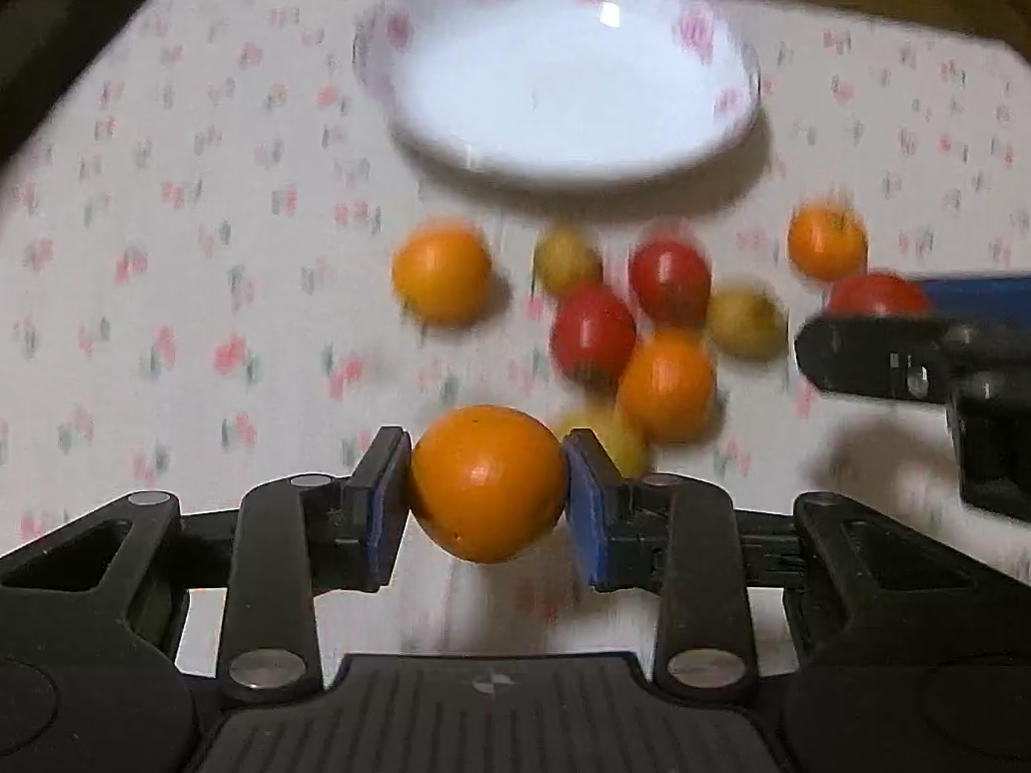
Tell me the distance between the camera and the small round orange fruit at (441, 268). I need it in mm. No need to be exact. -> 244 millimeters
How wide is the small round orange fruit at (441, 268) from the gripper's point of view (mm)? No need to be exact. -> 34 millimeters
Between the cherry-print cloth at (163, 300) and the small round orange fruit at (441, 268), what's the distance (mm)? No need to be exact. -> 108 millimeters
